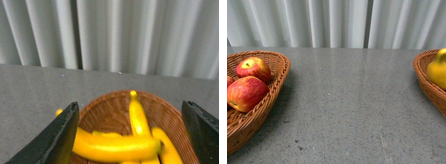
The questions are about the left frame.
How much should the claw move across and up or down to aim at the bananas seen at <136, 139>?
0.040 m right and 0.208 m down

